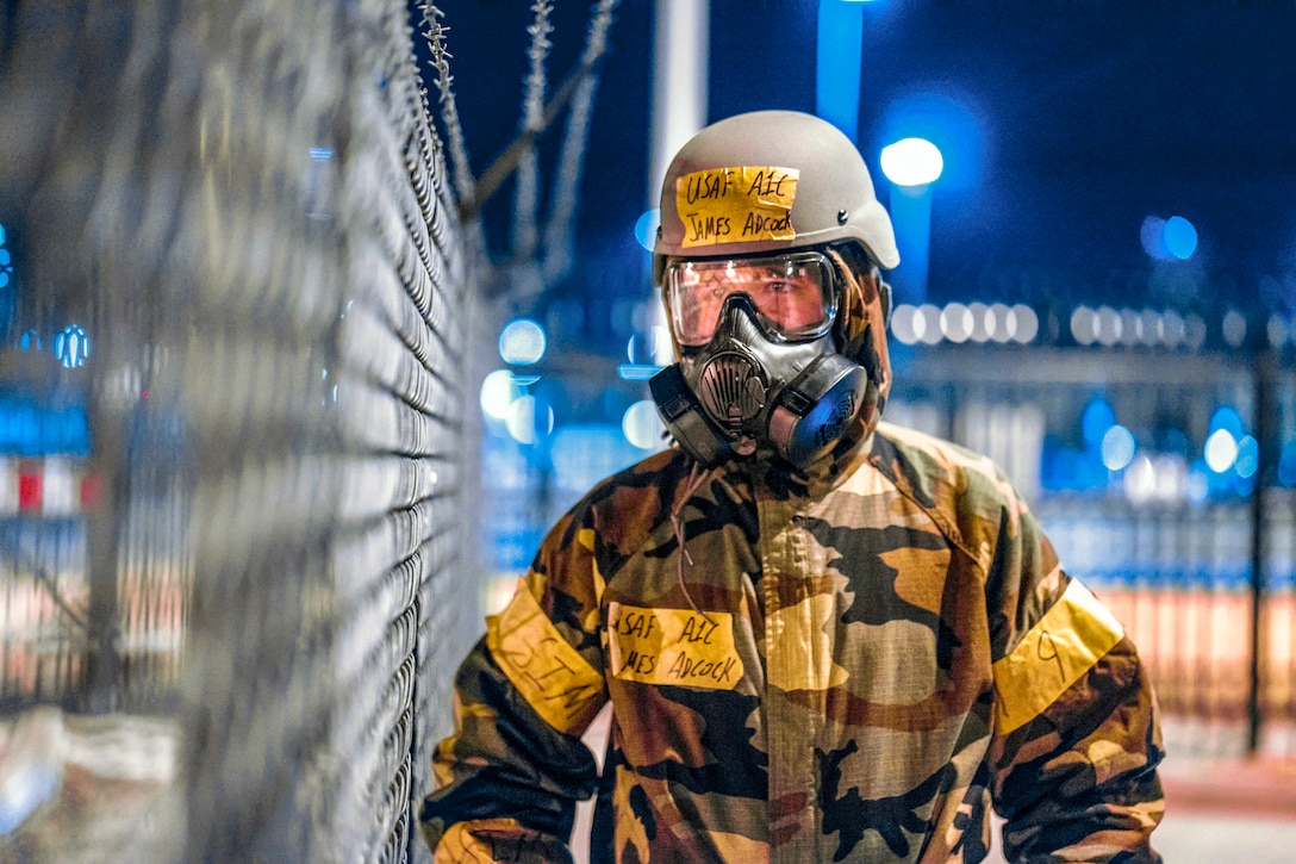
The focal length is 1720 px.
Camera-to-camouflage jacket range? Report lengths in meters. 1.42
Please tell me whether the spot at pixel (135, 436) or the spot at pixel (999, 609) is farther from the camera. spot at pixel (999, 609)
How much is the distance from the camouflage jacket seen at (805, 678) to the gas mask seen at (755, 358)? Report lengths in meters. 0.28
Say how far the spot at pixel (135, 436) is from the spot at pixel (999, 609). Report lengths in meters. 0.77
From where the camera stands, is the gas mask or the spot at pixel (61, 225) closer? spot at pixel (61, 225)
